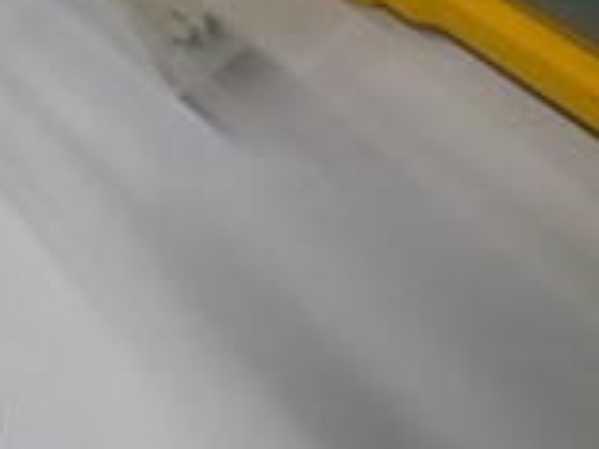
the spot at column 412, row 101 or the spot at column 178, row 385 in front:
spot at column 178, row 385
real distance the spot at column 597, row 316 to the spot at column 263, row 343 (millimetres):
88
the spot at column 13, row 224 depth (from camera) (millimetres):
261
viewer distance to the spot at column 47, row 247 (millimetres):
254
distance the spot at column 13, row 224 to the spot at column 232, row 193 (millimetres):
70
